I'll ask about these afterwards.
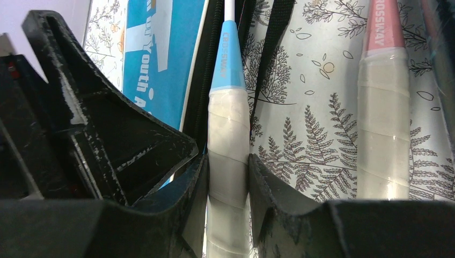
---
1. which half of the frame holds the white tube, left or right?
right
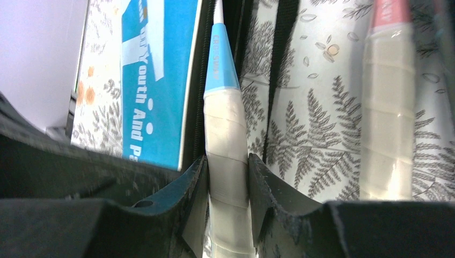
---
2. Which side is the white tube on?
right
